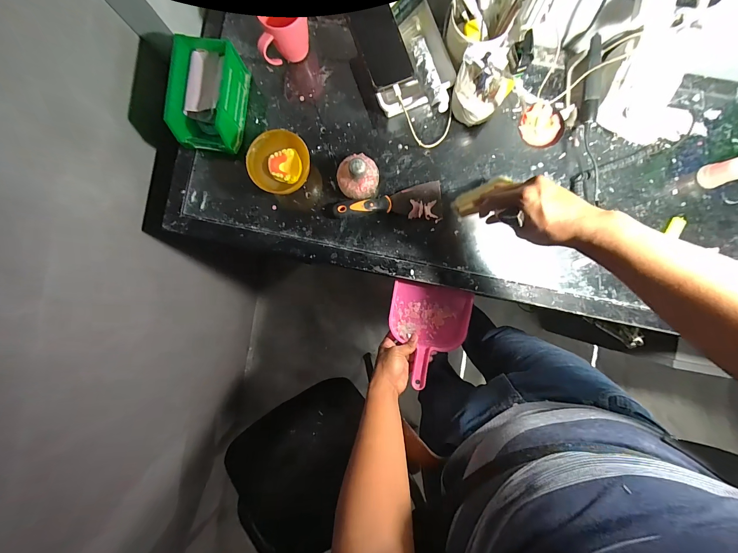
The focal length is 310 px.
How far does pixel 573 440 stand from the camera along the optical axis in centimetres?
32.3

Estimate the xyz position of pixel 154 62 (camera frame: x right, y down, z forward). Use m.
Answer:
(-0.414, -0.413, 0.597)

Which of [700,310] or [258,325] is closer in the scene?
[700,310]

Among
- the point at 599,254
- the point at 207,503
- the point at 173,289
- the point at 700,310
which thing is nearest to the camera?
the point at 700,310

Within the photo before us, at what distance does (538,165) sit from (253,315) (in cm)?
111.6

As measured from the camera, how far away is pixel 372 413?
1.604ft

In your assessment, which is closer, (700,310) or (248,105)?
(700,310)

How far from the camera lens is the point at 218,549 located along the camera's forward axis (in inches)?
49.10

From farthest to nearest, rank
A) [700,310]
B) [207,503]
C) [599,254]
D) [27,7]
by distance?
[207,503], [27,7], [599,254], [700,310]

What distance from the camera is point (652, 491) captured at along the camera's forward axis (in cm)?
24.3

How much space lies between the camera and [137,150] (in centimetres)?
60.3

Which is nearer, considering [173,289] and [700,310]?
[700,310]

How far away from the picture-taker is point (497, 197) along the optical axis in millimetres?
414

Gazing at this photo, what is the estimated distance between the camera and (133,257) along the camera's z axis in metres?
0.634

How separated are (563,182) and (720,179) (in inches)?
9.99

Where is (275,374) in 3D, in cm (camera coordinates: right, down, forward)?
(-39.9, 41.9, 132.5)

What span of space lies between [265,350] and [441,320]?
0.926 meters

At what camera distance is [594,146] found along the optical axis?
0.584 metres

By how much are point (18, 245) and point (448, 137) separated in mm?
675

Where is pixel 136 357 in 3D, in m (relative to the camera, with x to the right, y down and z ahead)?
(-0.533, 0.185, 0.711)

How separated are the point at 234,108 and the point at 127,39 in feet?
0.696

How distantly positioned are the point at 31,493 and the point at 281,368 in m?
0.847

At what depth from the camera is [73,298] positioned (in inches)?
20.49
